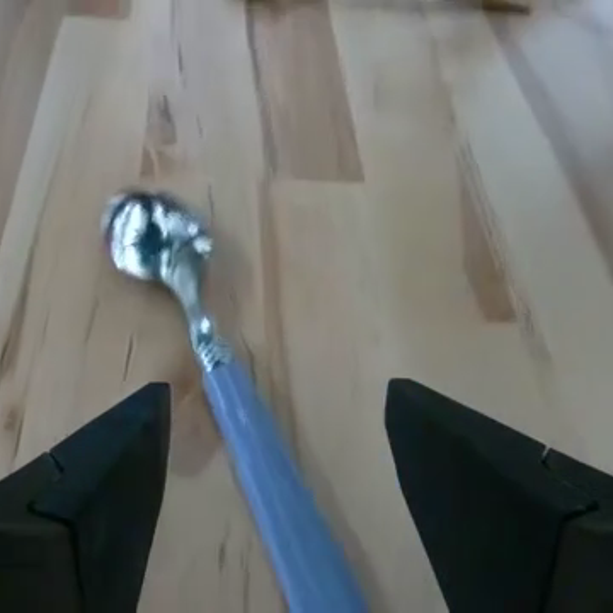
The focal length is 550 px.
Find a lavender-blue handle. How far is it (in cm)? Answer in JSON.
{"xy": [317, 579], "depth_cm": 13.3}
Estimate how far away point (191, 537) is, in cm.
14.1
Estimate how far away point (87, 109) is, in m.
0.225
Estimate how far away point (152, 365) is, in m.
0.166
